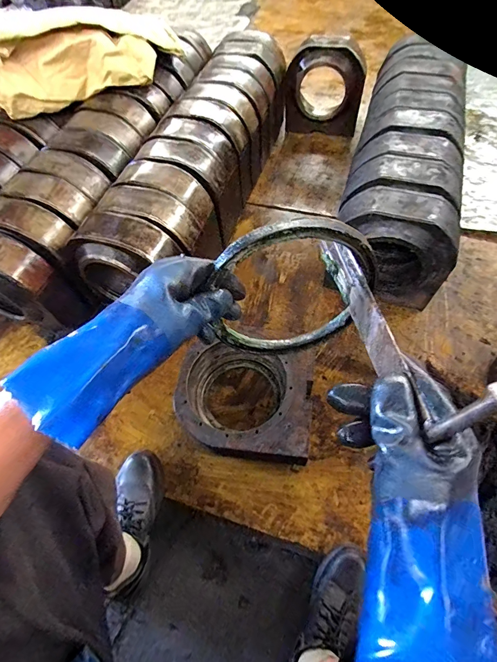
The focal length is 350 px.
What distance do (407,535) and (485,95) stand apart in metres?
1.853

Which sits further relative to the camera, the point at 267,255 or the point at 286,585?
the point at 267,255

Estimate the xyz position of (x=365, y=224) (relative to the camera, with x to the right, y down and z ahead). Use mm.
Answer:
(259, -235, 765)

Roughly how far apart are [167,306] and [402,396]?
216 mm

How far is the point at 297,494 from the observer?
2.538 feet

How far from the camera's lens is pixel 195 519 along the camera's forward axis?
757 mm

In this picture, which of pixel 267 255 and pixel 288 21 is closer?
pixel 267 255

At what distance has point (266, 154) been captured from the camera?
1.378 m

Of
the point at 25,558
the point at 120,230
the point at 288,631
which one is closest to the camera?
the point at 25,558

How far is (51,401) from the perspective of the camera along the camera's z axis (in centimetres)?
26.7

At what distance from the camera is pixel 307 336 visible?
464mm

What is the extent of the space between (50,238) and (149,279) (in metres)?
0.732

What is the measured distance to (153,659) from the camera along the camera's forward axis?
2.094 ft

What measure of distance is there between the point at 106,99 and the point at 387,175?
872 mm

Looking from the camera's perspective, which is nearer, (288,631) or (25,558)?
(25,558)

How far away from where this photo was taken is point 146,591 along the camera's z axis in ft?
2.268

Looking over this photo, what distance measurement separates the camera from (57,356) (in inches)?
11.25

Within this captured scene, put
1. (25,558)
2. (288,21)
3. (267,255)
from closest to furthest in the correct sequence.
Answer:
(25,558) → (267,255) → (288,21)

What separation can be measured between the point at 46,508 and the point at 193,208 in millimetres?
742

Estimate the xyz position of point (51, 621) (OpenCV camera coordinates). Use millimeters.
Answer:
(-201, 296, 354)

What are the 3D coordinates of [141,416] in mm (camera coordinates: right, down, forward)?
(-270, 215, 875)

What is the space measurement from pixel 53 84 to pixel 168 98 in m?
0.338

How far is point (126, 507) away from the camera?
0.693 m
